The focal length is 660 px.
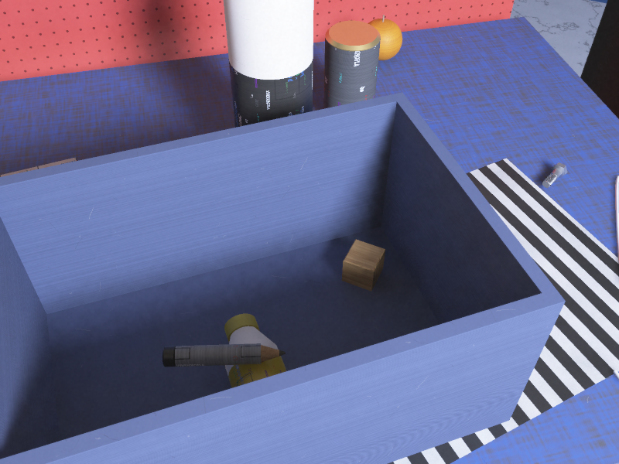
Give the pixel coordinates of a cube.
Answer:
(363, 264)

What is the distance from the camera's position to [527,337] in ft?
1.54

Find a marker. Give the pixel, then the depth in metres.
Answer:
[218, 355], 0.540 metres

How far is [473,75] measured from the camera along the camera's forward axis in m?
0.94

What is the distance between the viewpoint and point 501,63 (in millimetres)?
965

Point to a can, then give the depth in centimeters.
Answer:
(350,63), 77.8 centimeters

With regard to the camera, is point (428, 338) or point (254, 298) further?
point (254, 298)

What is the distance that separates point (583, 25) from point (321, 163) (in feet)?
7.97

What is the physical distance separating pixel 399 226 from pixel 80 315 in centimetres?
33.0

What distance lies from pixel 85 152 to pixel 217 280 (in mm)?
276

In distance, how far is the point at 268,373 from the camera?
1.794 feet

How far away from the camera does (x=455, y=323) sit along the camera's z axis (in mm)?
438

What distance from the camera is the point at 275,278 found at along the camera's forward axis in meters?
0.68

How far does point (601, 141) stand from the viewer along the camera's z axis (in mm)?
840

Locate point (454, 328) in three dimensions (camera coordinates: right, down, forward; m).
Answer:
(0.096, 0.063, 0.435)

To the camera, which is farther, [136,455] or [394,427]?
[394,427]

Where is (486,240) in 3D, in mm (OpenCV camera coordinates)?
(137, 7, 513)

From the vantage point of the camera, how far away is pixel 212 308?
65.2 centimetres

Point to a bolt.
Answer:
(555, 174)

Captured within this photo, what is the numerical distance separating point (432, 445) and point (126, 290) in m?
0.33

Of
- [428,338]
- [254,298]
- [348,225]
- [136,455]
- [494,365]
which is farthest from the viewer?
[348,225]
